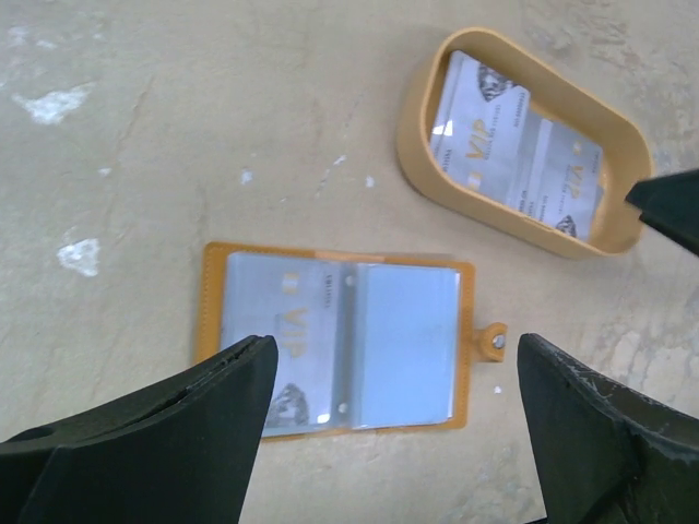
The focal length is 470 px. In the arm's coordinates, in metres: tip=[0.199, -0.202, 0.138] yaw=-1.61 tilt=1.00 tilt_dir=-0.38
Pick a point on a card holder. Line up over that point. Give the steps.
Card holder: at (366, 316)
Spot straight below the gripper: (302, 329)
Gap right in the picture ≈ 0.036 m
Gap up in the picture ≈ 0.007 m
Picture right, in the arm's axes = (cos(yaw), sin(yaw)) = (cos(-1.61), sin(-1.61)) = (-0.039, -0.999)
Picture up, in the arm's axes = (-sin(yaw), cos(yaw)) = (0.999, -0.039)
Move = gap right × picture right + gap up × picture up = 0.036 × (-0.039, -0.999) + 0.007 × (0.999, -0.039) = (0.006, -0.036) m
Target = tip + move = (0.199, -0.202) + (0.006, -0.036) = (0.205, -0.238) m
Distance to move = √(0.006² + (-0.036)²) = 0.036 m
Lined up to begin with (within 0.02 m)? 0.036 ≥ 0.02, so no
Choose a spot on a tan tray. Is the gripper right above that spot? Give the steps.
Tan tray: at (561, 103)
Spot straight below the gripper: (302, 329)
Gap right in the picture ≈ 0.172 m
Gap up in the picture ≈ 0.155 m
Picture right, in the arm's axes = (cos(yaw), sin(yaw)) = (cos(-1.61), sin(-1.61)) = (-0.039, -0.999)
Picture up, in the arm's axes = (-sin(yaw), cos(yaw)) = (0.999, -0.039)
Move = gap right × picture right + gap up × picture up = 0.172 × (-0.039, -0.999) + 0.155 × (0.999, -0.039) = (0.148, -0.178) m
Target = tip + move = (0.199, -0.202) + (0.148, -0.178) = (0.347, -0.380) m
Distance to move = √(0.148² + (-0.178)²) = 0.231 m
Lined up (within 0.02 m)? 0.231 ≥ 0.02, so no
